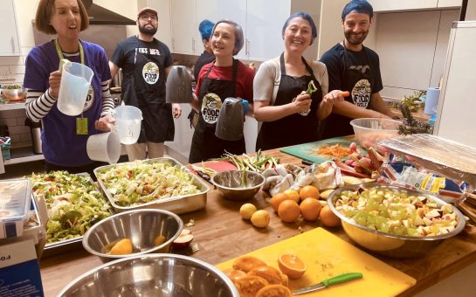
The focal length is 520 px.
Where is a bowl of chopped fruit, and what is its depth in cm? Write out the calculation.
Location: (394, 218)
Edge pixels: (329, 206), (462, 229)
Apparent size = √((462 − 329)² + (229 − 206)²) = 135 px
Physical size ≈ 41.3 cm
Depth = focal length × physical size ÷ apparent size = 520 × 41.3 ÷ 135 = 159.1 cm
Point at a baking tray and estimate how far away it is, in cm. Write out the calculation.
Location: (163, 203)
Edge pixels: (100, 185), (206, 196)
Apparent size = √((206 − 100)² + (196 − 185)²) = 107 px
Physical size ≈ 36.6 cm
Depth = focal length × physical size ÷ apparent size = 520 × 36.6 ÷ 107 = 177.9 cm
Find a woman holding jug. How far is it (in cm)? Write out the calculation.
Location: (218, 90)
Edge pixels: (208, 158), (232, 22)
Apparent size = √((232 − 208)² + (158 − 22)²) = 138 px
Physical size ≈ 74.1 cm
Depth = focal length × physical size ÷ apparent size = 520 × 74.1 ÷ 138 = 279.2 cm
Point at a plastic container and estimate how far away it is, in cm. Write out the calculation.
Location: (73, 88)
Edge pixels: (68, 114), (79, 63)
Apparent size = √((79 − 68)² + (114 − 63)²) = 52 px
Physical size ≈ 21.1 cm
Depth = focal length × physical size ÷ apparent size = 520 × 21.1 ÷ 52 = 211.0 cm
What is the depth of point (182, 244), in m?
1.574
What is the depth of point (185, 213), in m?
1.795
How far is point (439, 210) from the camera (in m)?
1.650
